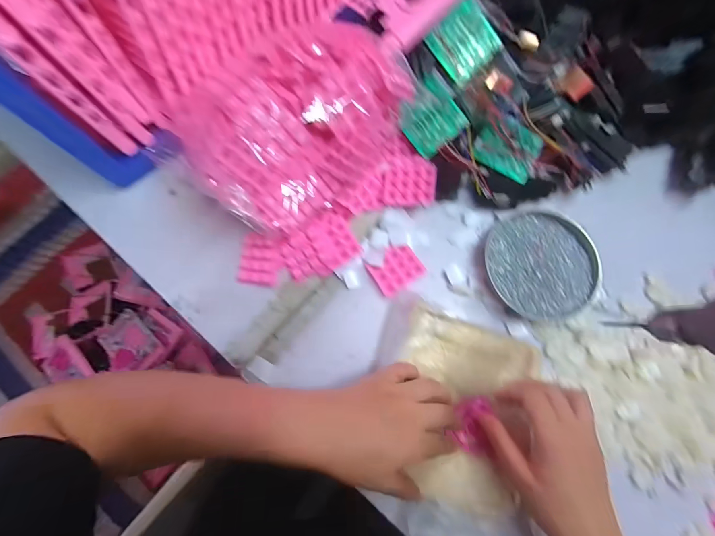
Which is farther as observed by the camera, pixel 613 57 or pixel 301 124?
pixel 613 57

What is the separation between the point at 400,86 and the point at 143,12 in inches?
9.61

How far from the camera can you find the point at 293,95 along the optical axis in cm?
30.2

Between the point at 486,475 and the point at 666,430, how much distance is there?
216 mm

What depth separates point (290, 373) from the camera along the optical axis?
35.6 centimetres

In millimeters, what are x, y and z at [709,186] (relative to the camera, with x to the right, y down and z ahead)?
(447, -103, 400)

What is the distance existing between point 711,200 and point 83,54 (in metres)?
0.751

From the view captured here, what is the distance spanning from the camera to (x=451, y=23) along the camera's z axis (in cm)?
39.6

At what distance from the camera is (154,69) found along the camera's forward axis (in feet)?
1.073

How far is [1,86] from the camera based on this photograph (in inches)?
10.35

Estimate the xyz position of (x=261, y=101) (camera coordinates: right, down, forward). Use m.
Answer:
(-0.089, -0.155, 0.294)

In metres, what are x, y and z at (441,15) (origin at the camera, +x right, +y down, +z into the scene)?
(0.105, -0.315, 0.392)

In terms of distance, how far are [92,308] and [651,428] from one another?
50.03 inches

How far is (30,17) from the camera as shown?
0.246 m

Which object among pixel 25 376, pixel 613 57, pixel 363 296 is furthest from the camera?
pixel 25 376

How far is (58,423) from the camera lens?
22.5 cm

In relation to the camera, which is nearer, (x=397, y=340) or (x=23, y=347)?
(x=397, y=340)

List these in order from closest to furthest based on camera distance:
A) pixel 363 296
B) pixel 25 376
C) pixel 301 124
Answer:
pixel 301 124 < pixel 363 296 < pixel 25 376

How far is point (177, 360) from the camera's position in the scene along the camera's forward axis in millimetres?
889

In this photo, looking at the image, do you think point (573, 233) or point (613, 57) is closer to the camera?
point (573, 233)

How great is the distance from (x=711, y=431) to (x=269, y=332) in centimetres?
50.8

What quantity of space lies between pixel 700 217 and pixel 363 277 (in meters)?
0.459

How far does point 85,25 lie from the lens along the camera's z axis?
27.6 centimetres
